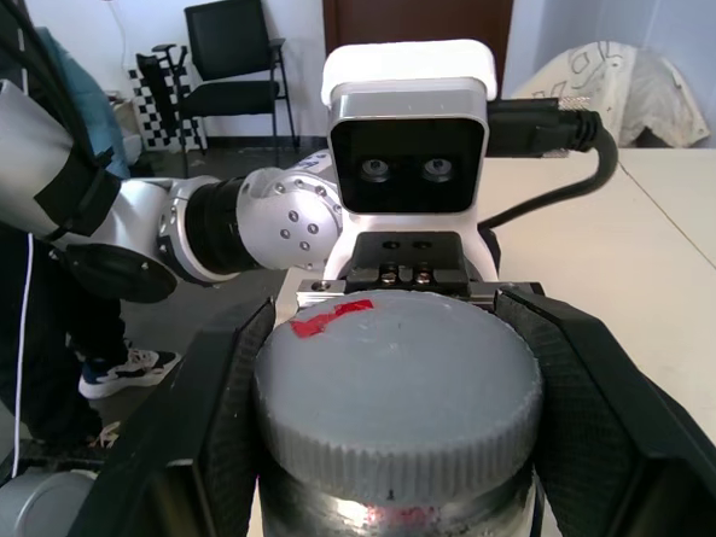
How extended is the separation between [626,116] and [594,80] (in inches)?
6.64

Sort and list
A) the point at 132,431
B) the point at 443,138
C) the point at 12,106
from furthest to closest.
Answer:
the point at 12,106 > the point at 443,138 > the point at 132,431

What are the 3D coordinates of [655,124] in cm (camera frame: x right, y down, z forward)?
(66.2, -32.1, 105.8)

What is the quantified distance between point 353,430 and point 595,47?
146.9 cm

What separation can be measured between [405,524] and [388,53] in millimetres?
116

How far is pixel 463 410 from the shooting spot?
0.068 meters

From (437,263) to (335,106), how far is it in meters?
0.055

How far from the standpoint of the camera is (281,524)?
76 millimetres

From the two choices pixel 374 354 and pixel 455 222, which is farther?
pixel 455 222

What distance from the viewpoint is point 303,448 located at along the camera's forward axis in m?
0.067

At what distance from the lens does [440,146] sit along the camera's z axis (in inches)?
4.99

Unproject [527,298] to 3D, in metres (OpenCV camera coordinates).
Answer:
(0.033, 0.006, 0.094)

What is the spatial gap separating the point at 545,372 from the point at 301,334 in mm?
42

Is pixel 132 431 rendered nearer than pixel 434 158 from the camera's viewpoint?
Yes

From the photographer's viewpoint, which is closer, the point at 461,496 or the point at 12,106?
the point at 461,496

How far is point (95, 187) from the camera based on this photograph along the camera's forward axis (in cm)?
27.3

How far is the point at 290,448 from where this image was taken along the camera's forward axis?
6.8 cm

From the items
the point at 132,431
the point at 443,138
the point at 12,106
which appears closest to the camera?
the point at 132,431

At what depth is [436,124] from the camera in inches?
4.80

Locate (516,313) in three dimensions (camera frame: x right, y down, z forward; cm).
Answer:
(3.1, 0.9, 9.5)

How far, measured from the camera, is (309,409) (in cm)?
6.9

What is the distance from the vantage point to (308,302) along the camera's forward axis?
0.467 feet
